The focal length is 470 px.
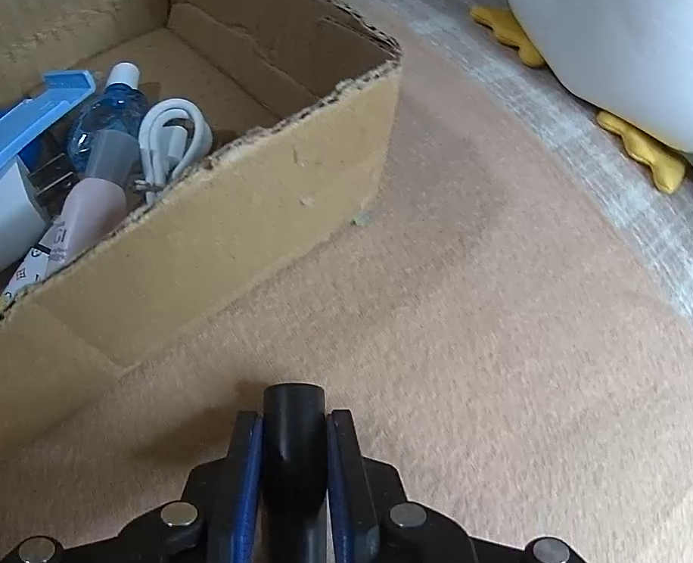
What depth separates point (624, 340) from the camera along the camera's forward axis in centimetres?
15.1

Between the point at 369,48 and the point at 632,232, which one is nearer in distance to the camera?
the point at 369,48

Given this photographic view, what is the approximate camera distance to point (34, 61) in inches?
6.62

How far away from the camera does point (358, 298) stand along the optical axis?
147 millimetres

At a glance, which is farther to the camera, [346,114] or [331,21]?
[331,21]

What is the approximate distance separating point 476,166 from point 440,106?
0.120ft

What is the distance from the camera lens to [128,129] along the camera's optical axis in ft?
0.47

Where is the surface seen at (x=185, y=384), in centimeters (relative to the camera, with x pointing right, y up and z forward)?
(-4.6, -3.0, 12.8)

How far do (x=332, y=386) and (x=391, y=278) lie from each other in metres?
0.04

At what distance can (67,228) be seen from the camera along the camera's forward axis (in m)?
0.11

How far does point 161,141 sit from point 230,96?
0.172ft

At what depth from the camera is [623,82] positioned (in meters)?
0.18

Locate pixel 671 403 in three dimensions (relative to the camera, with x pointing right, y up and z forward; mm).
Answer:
(123, -43, 140)

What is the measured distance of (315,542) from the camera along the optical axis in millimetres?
101

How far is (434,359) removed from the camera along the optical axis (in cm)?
14.0

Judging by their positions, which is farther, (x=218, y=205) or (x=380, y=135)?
(x=380, y=135)

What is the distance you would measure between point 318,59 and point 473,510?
0.14 meters

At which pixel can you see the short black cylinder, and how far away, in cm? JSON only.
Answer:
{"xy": [291, 461], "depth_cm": 10.6}
